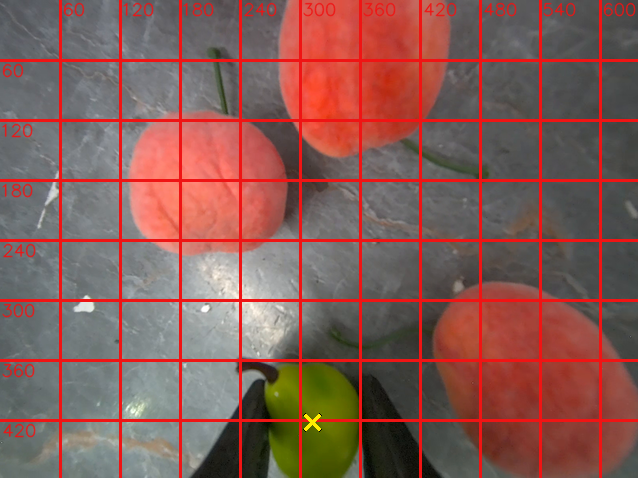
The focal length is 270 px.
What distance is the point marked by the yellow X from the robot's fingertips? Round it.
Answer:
2 cm
